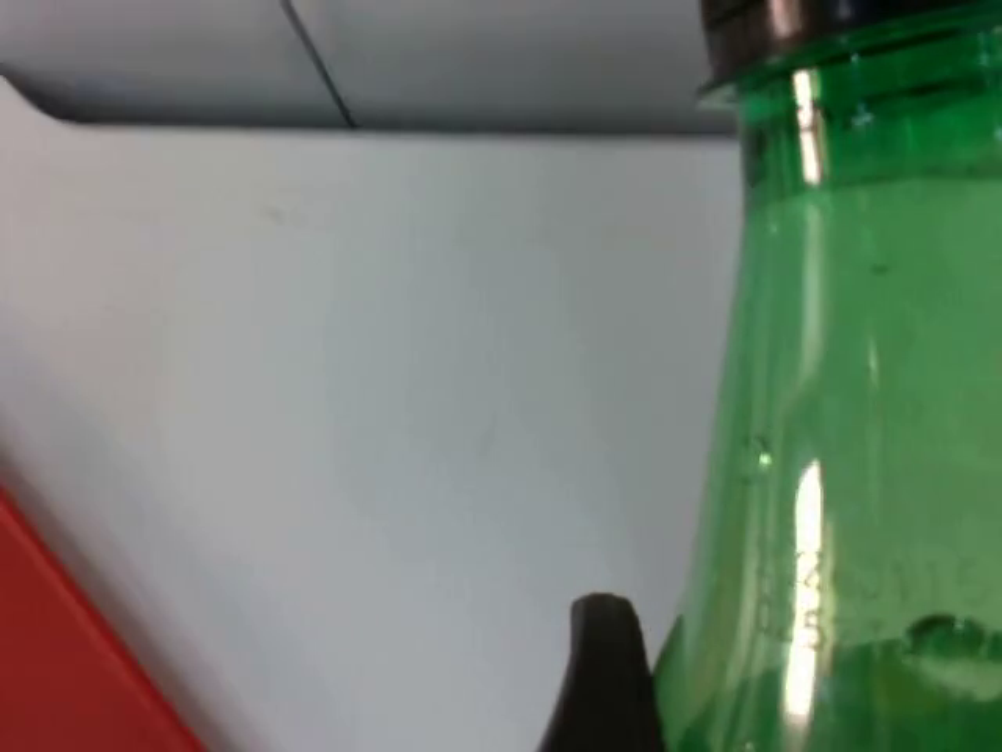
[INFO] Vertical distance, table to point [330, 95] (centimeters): 2
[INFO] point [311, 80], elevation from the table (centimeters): 3
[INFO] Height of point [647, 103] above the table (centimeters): 2
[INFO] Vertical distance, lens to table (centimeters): 33
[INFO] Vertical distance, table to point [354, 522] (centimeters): 0
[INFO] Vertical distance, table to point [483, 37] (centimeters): 6
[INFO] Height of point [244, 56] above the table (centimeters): 4
